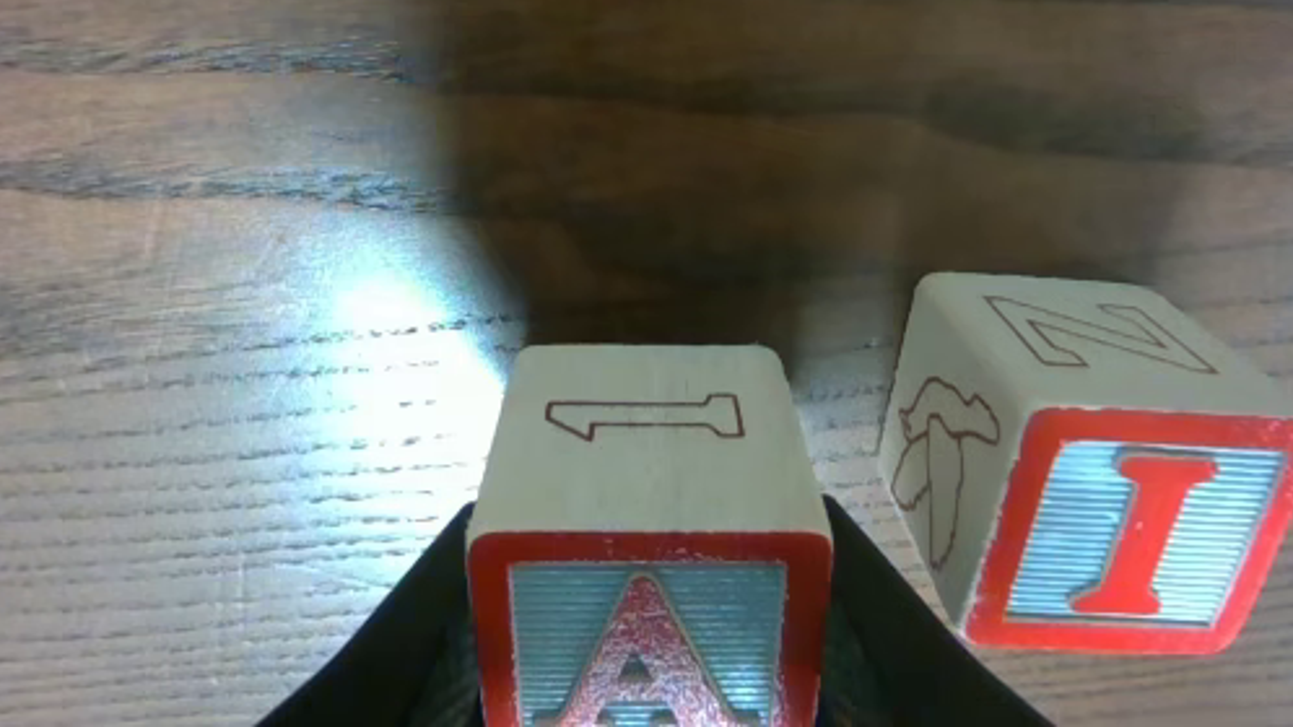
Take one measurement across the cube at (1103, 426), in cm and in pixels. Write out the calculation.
Real span ≈ 4.0 cm
Edges: (1086, 649), (1114, 284)
Span in the image = √((1114 - 1086)² + (649 - 284)²) = 366 px
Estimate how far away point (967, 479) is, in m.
0.09
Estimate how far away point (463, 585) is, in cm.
7.4
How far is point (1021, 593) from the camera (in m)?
0.08
